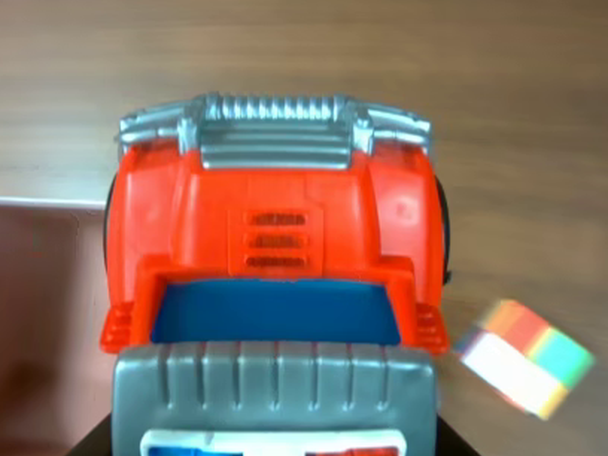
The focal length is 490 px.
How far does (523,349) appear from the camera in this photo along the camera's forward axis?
298 millimetres

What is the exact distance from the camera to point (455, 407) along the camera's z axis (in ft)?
1.129

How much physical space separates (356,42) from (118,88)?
215 mm

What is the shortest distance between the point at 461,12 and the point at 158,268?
1.291 ft

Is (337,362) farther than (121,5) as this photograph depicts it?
No

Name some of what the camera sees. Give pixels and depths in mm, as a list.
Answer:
- red truck [273, 227]: 74 mm

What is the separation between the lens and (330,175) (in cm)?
7.6

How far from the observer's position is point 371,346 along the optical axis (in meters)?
0.066

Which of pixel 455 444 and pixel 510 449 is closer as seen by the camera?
pixel 455 444

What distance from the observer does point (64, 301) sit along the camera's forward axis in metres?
0.401

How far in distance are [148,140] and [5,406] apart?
1.267ft

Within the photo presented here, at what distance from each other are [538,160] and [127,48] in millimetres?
361

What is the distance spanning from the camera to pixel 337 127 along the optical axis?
82 mm

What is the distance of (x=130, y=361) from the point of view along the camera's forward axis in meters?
0.061

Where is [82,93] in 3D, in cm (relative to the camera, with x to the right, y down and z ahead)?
(-20.4, -12.4, 43.8)

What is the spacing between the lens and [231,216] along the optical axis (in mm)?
73

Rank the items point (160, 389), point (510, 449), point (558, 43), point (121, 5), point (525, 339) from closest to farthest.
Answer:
point (160, 389) < point (525, 339) < point (510, 449) < point (558, 43) < point (121, 5)

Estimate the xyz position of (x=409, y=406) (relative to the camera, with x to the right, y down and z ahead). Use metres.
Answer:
(0.014, 0.023, 0.064)
